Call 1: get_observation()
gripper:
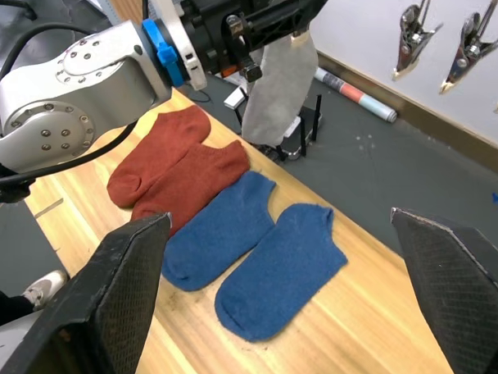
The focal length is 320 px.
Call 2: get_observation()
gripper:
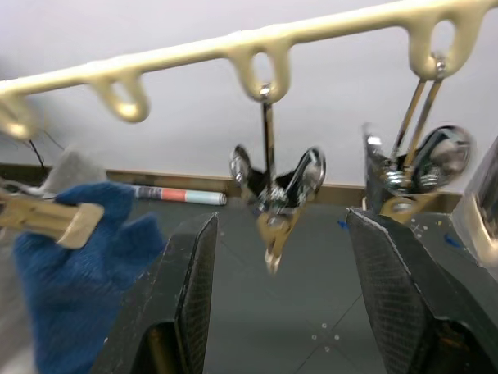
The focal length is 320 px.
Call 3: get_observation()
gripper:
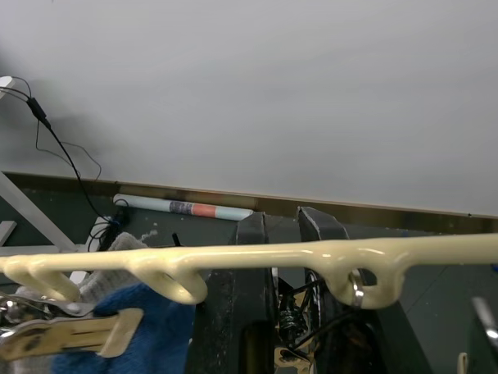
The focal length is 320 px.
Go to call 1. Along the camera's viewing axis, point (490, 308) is 6 cm out.
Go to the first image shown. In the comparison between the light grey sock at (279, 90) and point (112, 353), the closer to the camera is point (112, 353).
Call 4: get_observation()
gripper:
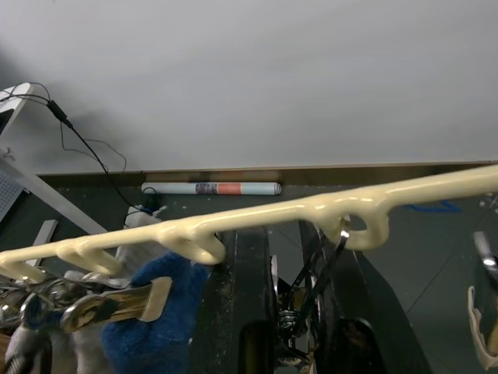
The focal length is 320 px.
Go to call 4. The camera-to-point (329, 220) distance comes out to 7 cm.
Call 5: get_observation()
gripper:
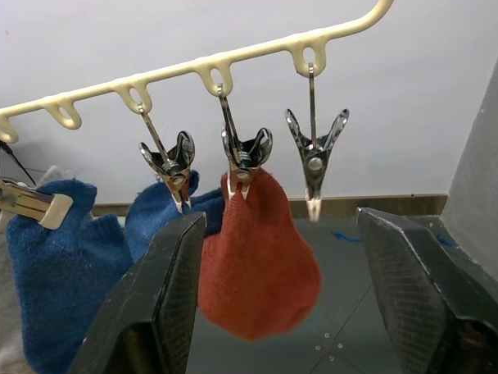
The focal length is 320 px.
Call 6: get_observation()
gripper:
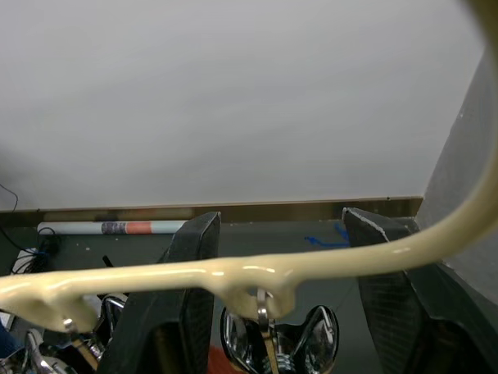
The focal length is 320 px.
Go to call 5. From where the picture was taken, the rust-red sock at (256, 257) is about 20 cm away.
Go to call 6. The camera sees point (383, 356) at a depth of 7 cm.
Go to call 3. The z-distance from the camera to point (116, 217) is 119 cm.
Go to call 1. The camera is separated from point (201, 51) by 23 cm.
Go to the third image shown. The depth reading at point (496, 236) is 6 cm.
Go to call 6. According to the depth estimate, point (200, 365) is 7 cm from the camera.
